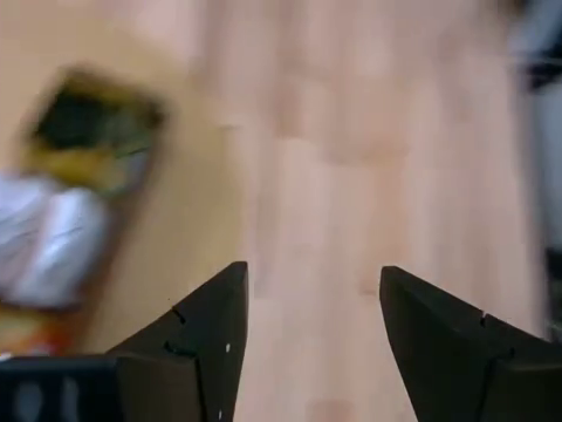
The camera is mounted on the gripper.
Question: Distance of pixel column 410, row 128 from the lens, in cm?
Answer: 41.1 centimeters

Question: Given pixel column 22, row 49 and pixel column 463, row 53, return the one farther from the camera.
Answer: Pixel column 463, row 53

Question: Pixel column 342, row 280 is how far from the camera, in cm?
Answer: 35.2 centimeters

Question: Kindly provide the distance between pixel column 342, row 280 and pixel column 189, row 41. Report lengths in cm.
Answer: 26.5 centimeters

